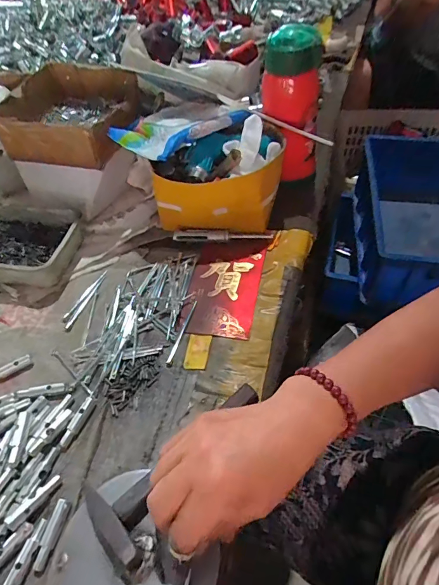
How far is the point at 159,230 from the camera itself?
57.6 cm

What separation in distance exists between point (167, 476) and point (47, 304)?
0.311m

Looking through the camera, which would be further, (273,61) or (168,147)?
(273,61)

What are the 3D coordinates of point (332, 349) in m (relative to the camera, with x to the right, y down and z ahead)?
(0.267, 0.134, 0.927)

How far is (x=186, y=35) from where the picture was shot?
0.845 m

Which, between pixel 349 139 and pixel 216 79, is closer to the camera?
pixel 216 79

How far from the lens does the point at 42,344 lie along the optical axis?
46.1cm

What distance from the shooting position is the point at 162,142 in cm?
47.0

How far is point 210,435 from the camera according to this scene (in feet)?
0.923

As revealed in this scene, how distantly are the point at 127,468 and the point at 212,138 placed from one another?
1.388 feet

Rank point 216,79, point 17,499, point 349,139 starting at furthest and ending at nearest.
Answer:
point 349,139 → point 216,79 → point 17,499

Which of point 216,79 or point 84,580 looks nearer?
point 84,580

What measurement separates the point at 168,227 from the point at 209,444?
14.48 inches

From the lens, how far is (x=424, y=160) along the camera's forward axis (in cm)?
101.0

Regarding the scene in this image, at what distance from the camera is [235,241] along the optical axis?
0.544 metres

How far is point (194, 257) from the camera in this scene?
1.745 ft

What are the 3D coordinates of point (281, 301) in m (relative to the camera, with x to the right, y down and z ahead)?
(0.075, 0.011, 0.471)

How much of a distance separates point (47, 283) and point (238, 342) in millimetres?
265

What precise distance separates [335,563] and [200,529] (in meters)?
0.286

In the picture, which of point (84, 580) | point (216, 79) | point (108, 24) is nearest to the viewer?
point (84, 580)

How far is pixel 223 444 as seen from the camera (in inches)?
10.76

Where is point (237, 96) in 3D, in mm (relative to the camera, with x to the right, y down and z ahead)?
(36, -392, 785)

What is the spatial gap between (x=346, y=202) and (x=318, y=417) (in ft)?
3.199
